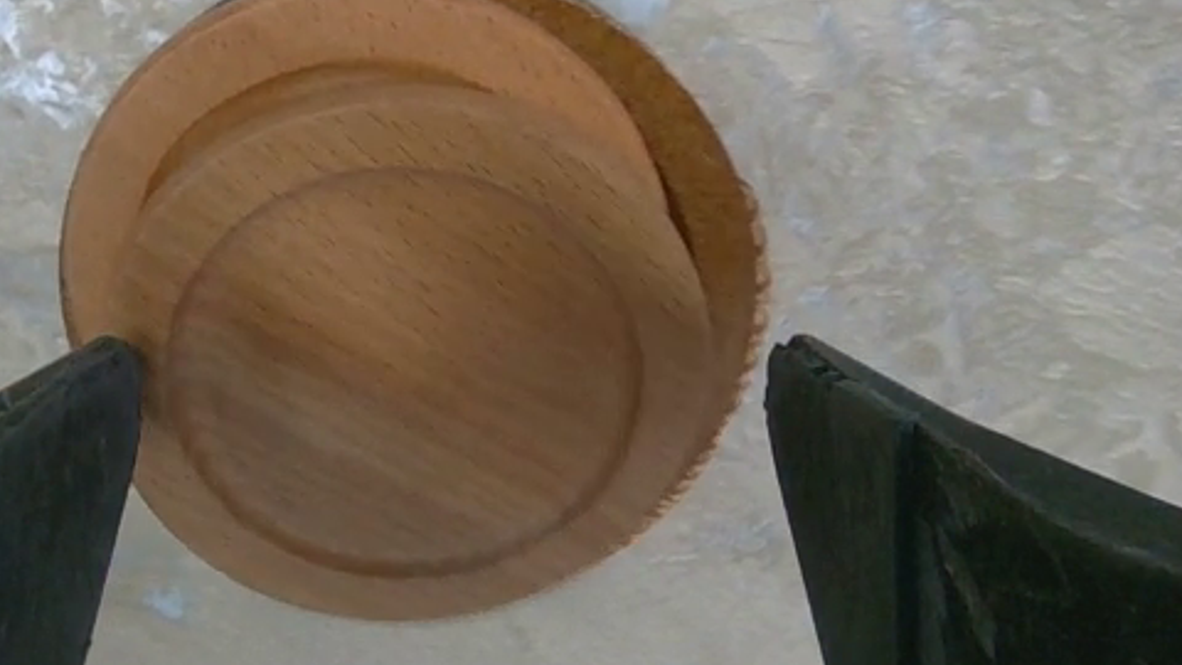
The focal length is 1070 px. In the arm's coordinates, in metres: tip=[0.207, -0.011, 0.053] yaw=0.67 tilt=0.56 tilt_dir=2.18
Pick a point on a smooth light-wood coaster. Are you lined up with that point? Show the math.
Smooth light-wood coaster: at (410, 301)
Spot straight below the gripper: (450, 347)
Offset right in the picture ≈ -0.006 m
Offset up in the picture ≈ 0.007 m
Picture right, in the arm's axes = (cos(yaw), sin(yaw)) = (cos(0.67), sin(0.67)) = (0.784, 0.621)
Picture up, in the arm's axes = (-sin(yaw), cos(yaw)) = (-0.621, 0.784)
Move = offset right * picture right + offset up * picture up = -0.006 * (0.784, 0.621) + 0.007 * (-0.621, 0.784) = (-0.009, 0.002) m
New position = tip + move = (0.207, -0.011) + (-0.009, 0.002) = (0.198, -0.009) m
Distance to move = sqrt((-0.009)^2 + 0.002^2) = 0.009 m
Lined up (within 0.02 m)? 0.009 < 0.02, so yes
